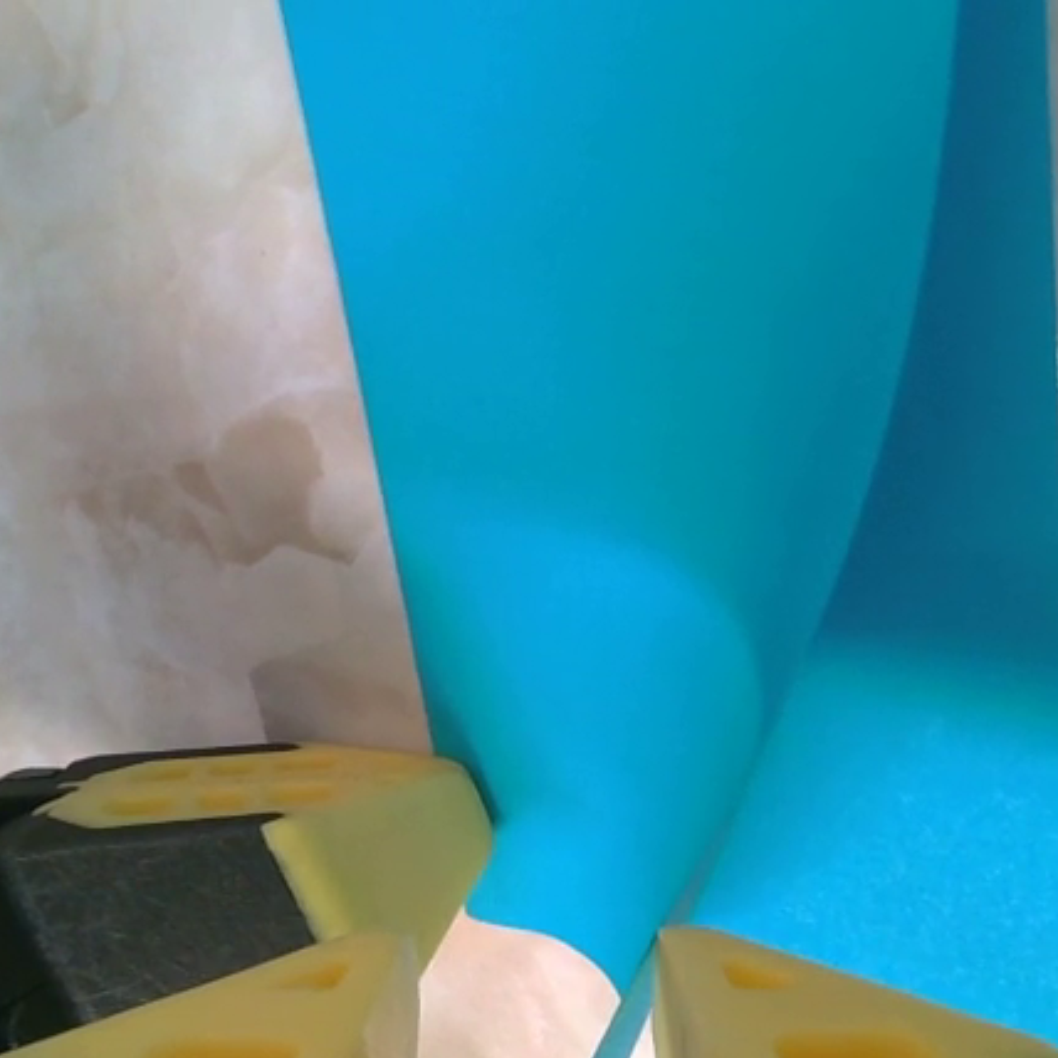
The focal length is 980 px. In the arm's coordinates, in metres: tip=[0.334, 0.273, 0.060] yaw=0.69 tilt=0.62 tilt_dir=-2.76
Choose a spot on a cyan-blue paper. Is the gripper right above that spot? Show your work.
Cyan-blue paper: at (698, 270)
Spot straight below the gripper: (742, 779)
Error right in the image ≈ -0.007 m
Error up in the image ≈ 0.067 m
Image right, in the arm's axes = (cos(yaw), sin(yaw)) = (cos(0.69), sin(0.69)) = (0.771, 0.637)
Image up, in the arm's axes = (-sin(yaw), cos(yaw)) = (-0.637, 0.771)
Move = error right * image right + error up * image up = -0.007 * (0.771, 0.637) + 0.067 * (-0.637, 0.771) = (-0.048, 0.047) m
Goal = tip + move = (0.334, 0.273) + (-0.048, 0.047) = (0.286, 0.320) m
Length of the move = sqrt((-0.048)^2 + 0.047^2) = 0.067 m
Lined up (within 0.02 m)? 0.067 >= 0.02, so no
